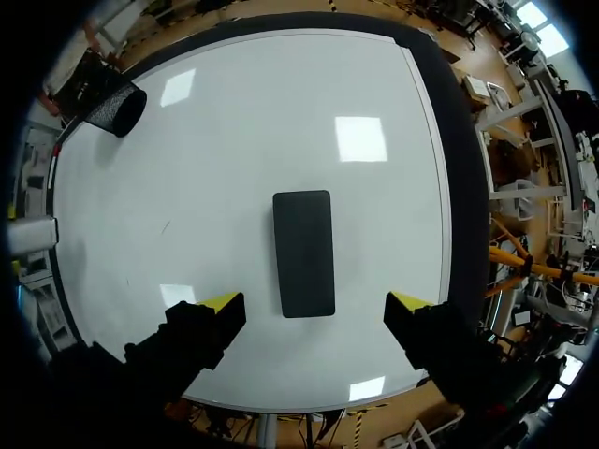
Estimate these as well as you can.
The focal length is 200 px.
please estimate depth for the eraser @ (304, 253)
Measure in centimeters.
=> It's 15.7 cm away.
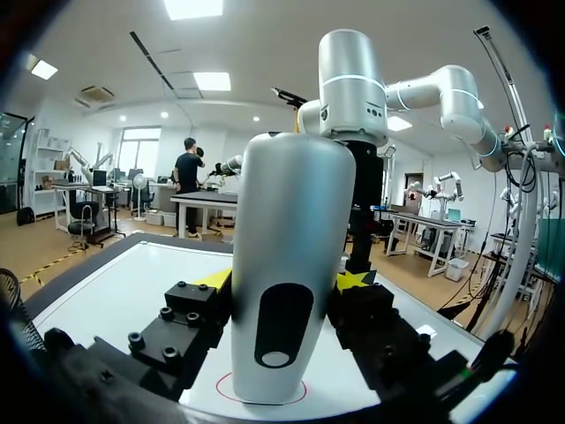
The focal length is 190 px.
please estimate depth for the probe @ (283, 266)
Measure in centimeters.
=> It's 7.2 cm away.
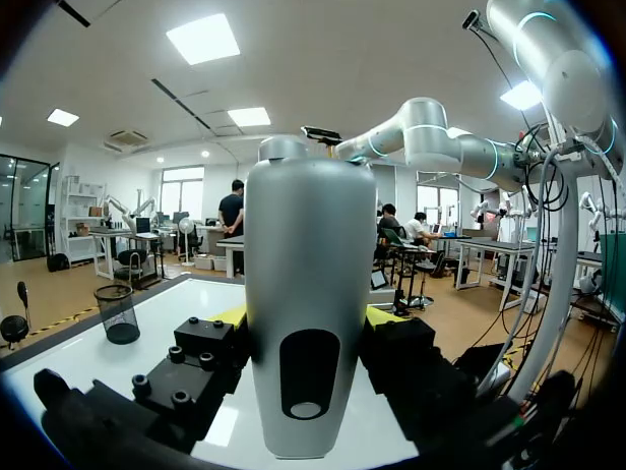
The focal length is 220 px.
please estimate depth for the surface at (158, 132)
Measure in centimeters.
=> It's 297.0 cm away.
